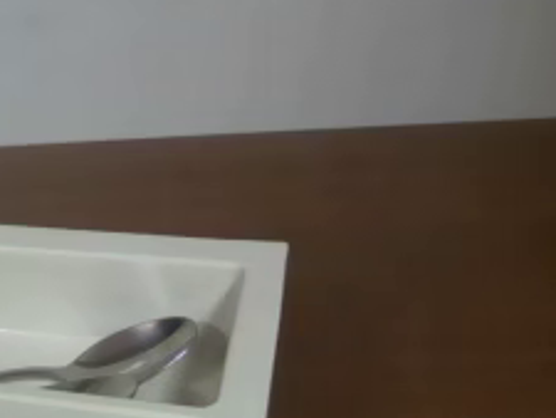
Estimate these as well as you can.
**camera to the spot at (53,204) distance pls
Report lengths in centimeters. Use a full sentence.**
Along the camera's viewing axis, the spot at (53,204) is 52.5 cm out.

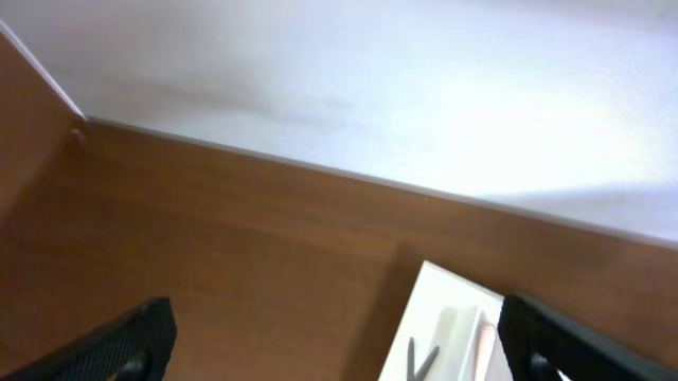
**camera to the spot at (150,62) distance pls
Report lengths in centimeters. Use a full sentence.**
Along the camera's viewing axis, the spot at (150,62) is 51.6 cm out.

